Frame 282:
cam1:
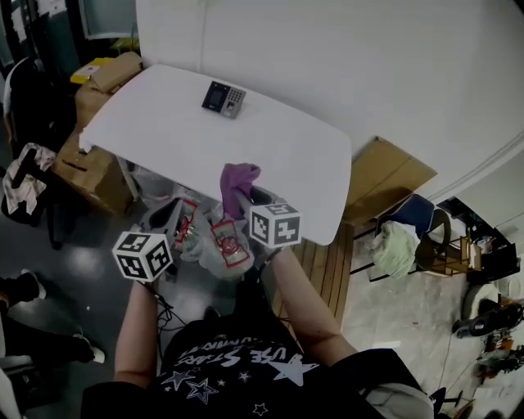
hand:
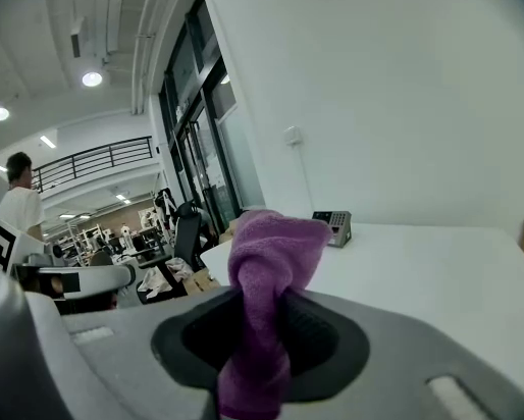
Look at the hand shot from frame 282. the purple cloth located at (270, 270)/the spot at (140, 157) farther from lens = The spot at (140, 157)
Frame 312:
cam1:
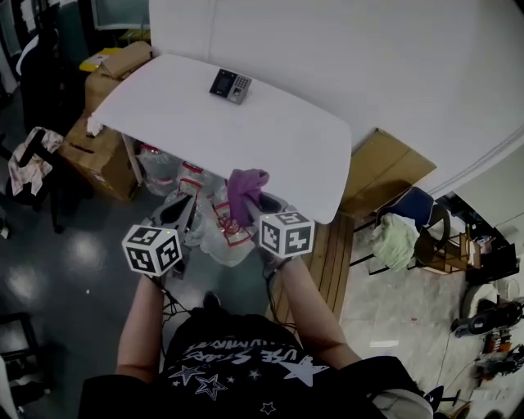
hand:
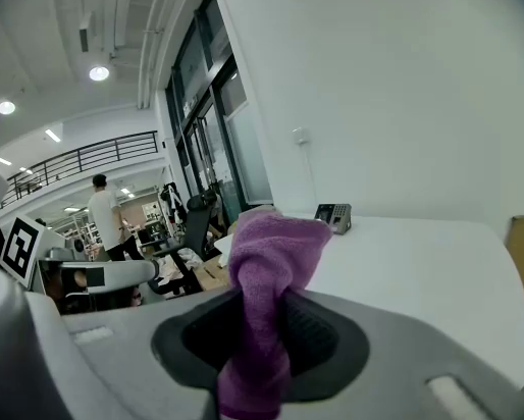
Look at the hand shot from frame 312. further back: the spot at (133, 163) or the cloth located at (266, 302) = The spot at (133, 163)
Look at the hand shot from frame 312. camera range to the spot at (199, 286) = 44in
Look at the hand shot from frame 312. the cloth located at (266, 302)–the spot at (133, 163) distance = 225in
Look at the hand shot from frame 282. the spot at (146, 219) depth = 148in
